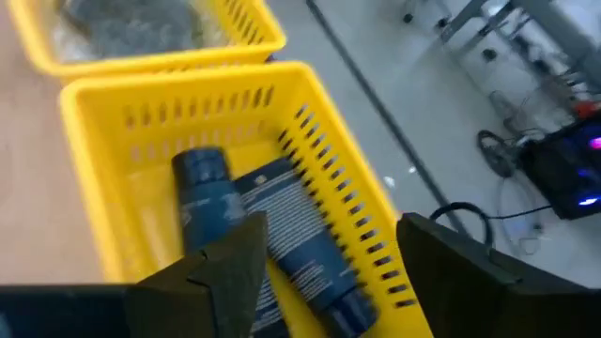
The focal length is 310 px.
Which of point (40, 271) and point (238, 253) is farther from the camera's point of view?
point (40, 271)

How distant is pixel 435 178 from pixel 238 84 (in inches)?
59.25

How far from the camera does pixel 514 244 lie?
4.828ft

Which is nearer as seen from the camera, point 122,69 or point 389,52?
point 122,69

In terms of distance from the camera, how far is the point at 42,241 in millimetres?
124

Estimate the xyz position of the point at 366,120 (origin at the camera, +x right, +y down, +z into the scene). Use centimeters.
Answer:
(32.0, -24.7, 151.0)

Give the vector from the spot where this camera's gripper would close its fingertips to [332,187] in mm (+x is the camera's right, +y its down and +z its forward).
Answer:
(5, -11, 45)

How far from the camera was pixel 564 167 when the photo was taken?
171.9 cm

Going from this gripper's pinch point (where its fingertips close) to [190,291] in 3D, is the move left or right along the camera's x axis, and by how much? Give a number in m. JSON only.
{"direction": "left", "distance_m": 0.030}

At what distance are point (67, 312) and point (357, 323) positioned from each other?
124 millimetres

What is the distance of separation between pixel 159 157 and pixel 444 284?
0.140 metres

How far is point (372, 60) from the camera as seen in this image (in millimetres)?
1768

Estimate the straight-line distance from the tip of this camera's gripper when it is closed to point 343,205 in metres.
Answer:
0.042

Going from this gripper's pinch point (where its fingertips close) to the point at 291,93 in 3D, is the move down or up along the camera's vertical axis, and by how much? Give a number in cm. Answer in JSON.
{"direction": "up", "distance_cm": 5.9}

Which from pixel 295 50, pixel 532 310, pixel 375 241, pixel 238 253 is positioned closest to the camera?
pixel 532 310

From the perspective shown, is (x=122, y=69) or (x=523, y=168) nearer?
(x=122, y=69)

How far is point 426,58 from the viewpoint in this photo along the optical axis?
2021 mm

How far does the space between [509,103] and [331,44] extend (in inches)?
54.32

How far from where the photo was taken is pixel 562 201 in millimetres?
1723

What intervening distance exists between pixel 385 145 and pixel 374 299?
1.388 metres

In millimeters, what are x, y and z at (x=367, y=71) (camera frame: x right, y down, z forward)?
(366, -548, 1701)

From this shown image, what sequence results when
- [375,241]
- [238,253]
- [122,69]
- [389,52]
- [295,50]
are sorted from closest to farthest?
[238,253] → [122,69] → [375,241] → [295,50] → [389,52]

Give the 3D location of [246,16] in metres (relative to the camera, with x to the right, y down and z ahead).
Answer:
(-0.030, -0.085, 0.168)

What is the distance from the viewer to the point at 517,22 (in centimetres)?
224.8

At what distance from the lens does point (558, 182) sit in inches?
68.63

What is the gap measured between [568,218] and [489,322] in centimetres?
222.6

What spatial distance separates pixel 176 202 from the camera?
157 mm
